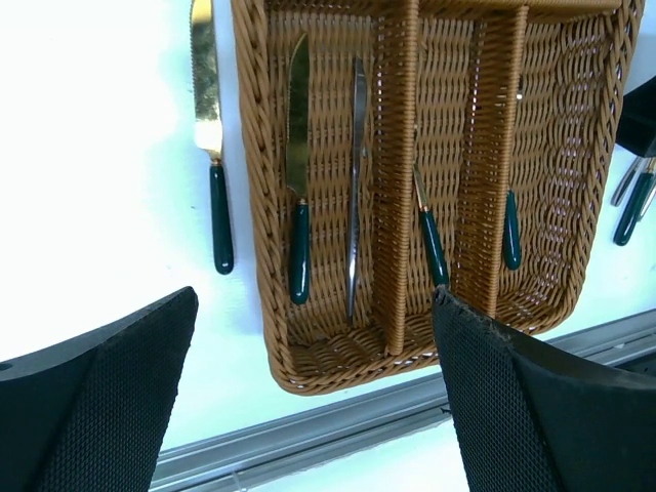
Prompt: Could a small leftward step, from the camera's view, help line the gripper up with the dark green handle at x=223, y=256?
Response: yes

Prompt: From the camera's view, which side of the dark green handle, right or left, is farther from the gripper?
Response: left

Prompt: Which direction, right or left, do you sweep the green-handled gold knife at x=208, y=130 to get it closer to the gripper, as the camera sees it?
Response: right

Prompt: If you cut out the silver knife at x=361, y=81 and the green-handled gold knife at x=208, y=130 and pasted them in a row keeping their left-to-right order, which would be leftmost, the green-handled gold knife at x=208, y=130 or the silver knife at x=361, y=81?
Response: the green-handled gold knife

